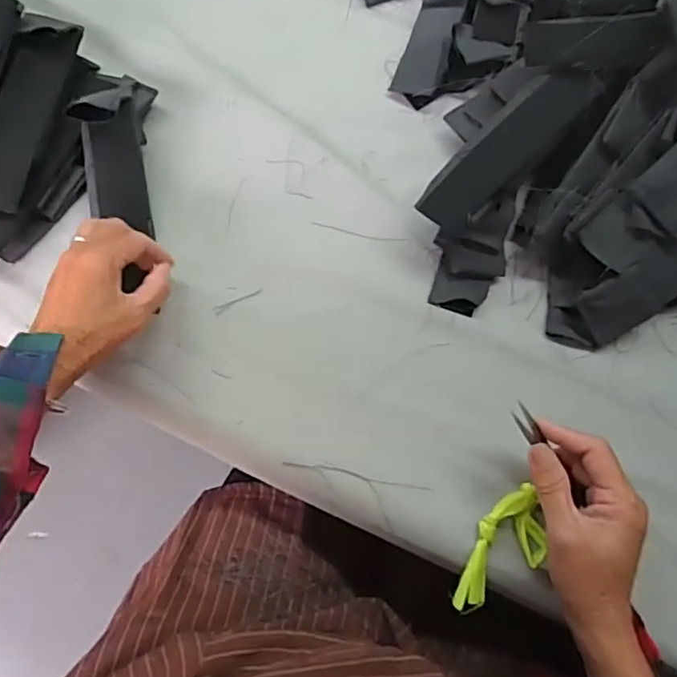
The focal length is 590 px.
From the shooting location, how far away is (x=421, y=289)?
48.1cm

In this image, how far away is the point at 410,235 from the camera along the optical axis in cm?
49.1

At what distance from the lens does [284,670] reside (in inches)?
16.37

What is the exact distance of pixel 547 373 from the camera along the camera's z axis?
1.504 feet

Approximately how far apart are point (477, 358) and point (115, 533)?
3.365 ft

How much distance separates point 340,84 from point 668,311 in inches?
13.75

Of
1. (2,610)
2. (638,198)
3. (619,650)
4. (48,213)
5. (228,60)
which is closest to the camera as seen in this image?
(619,650)

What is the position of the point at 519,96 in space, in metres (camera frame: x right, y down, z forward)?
(0.144, -0.192, 0.456)

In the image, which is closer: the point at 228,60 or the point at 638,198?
the point at 638,198

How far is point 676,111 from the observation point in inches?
16.92

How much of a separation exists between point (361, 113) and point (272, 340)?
0.759 feet

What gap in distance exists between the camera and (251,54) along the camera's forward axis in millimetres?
559

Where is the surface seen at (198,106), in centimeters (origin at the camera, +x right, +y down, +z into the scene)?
(-13.0, -21.6, 53.1)

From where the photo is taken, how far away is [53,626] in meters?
1.164

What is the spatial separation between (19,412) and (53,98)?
294 millimetres

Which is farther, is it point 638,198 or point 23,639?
point 23,639

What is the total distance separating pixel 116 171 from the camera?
48.7 centimetres

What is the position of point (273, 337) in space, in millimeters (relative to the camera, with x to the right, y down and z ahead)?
(-53, -1, 479)

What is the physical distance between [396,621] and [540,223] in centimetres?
33.7

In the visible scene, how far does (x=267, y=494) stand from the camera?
0.515 metres

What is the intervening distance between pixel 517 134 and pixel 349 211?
14.8 cm

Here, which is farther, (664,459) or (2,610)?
(2,610)

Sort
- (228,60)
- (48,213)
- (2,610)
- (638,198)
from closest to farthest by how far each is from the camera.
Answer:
(638,198), (48,213), (228,60), (2,610)
